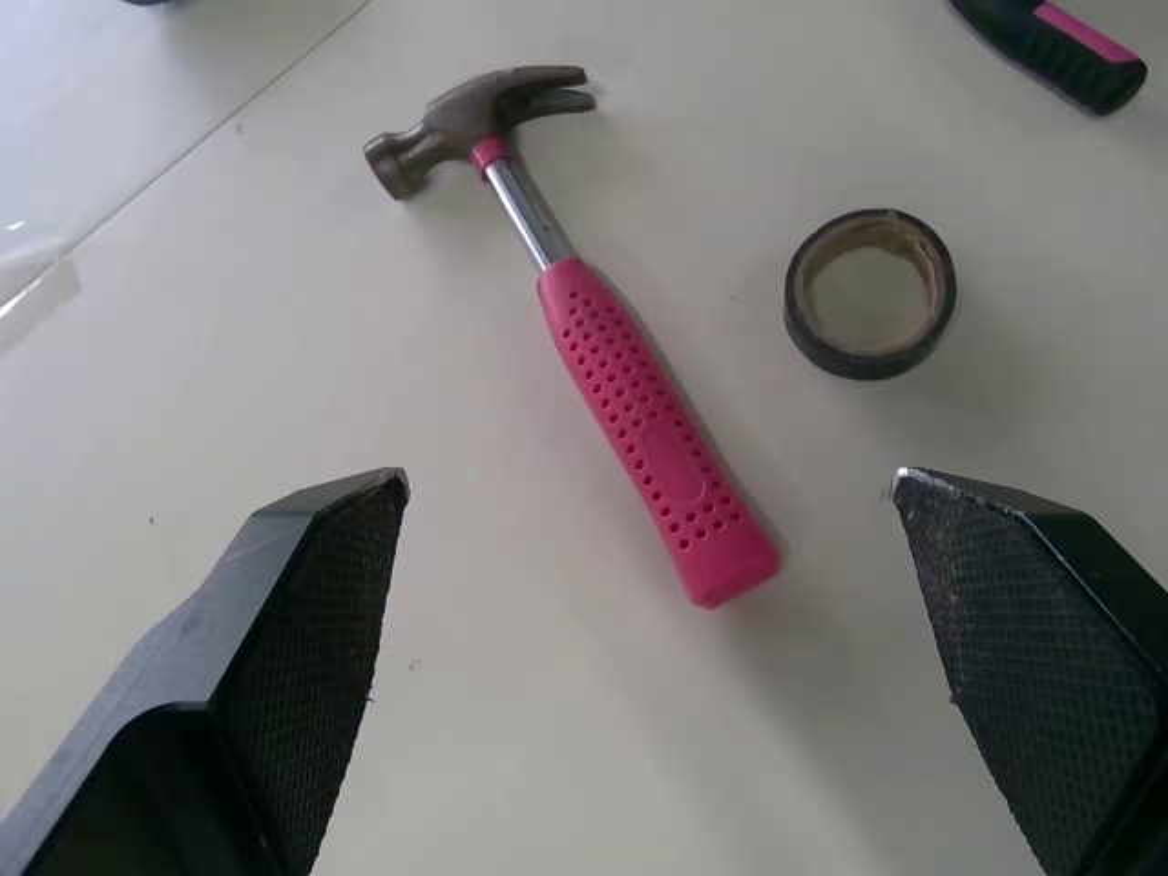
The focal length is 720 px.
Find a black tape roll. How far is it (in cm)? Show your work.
Location: (895, 232)
Edge pixels: (785, 294), (955, 294)
Size in the image = 955 - 785 = 170 px
Actual size ≈ 4.0 cm
Distance = focal length · actual size / size in the image = 720 · 4.0 / 170 = 16.9 cm
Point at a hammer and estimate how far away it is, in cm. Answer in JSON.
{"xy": [723, 555], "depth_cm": 16.5}
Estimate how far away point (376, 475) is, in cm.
9.5
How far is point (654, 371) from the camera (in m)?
0.185
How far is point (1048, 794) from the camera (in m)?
0.069
